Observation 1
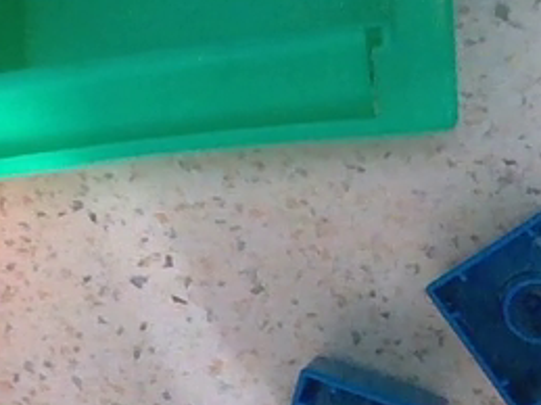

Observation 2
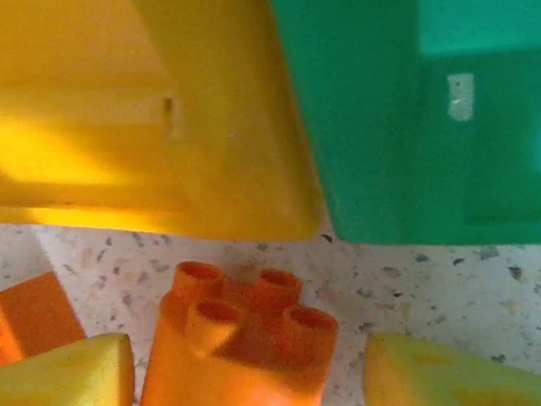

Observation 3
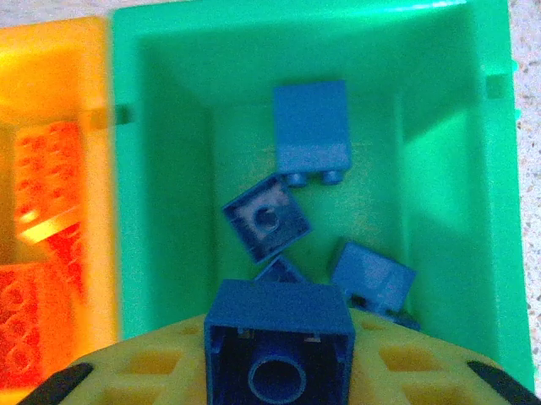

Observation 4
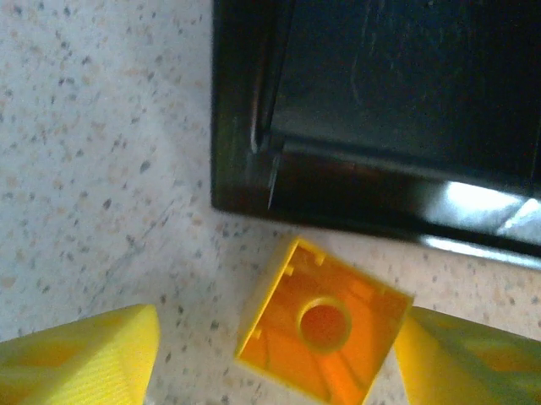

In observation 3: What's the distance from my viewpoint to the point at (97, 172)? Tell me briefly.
4.2 in, roughly.
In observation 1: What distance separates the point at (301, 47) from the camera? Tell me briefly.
6.4 in.
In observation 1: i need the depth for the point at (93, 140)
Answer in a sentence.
That's 7.1 in.
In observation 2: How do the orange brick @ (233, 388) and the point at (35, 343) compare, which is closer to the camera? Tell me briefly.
Closer: the orange brick @ (233, 388)
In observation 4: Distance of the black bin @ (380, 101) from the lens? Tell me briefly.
Roughly 4.7 in.
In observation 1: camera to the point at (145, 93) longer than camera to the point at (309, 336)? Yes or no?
no
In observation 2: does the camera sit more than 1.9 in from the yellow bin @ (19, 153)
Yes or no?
yes
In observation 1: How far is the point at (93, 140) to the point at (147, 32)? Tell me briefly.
Just about 1.7 in.
